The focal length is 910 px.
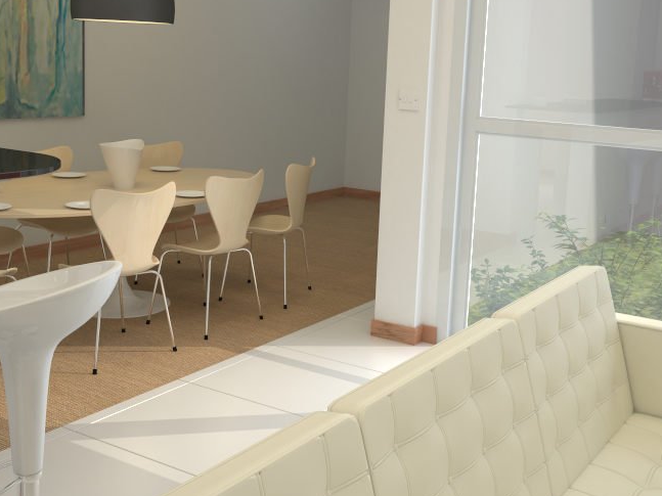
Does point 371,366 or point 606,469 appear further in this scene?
point 371,366

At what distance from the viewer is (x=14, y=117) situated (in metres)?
6.31

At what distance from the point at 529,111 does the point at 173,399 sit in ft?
7.44

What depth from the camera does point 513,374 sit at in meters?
2.29

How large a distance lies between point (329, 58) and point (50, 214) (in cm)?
546

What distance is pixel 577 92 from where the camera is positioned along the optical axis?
447cm

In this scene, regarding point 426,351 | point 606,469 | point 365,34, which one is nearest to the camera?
point 426,351

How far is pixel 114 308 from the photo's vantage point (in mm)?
5478

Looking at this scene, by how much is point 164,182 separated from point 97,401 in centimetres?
194

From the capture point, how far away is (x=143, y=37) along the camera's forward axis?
7227mm

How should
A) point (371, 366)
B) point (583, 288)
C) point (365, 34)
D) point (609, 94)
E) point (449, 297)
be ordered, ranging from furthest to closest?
point (365, 34) > point (449, 297) > point (371, 366) > point (609, 94) > point (583, 288)

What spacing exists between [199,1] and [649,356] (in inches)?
227

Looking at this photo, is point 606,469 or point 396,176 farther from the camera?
point 396,176

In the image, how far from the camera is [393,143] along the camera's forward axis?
491 cm

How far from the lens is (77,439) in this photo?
12.2 feet

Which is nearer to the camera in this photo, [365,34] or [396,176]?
[396,176]

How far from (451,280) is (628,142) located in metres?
1.21

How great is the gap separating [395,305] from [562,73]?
155 centimetres

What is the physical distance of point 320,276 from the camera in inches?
255

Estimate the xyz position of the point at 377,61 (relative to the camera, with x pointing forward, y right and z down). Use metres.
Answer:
(9.64, 0.50, -2.00)

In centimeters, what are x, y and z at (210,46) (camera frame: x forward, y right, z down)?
(791, -106, -177)

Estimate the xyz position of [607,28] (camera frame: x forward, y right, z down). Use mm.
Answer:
(4335, 1347, -1071)

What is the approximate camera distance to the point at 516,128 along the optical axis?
4.66m
